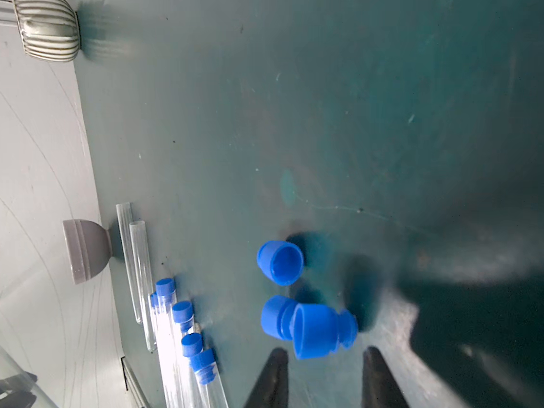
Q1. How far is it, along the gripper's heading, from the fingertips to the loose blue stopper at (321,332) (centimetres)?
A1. 1.1cm in the pointing direction.

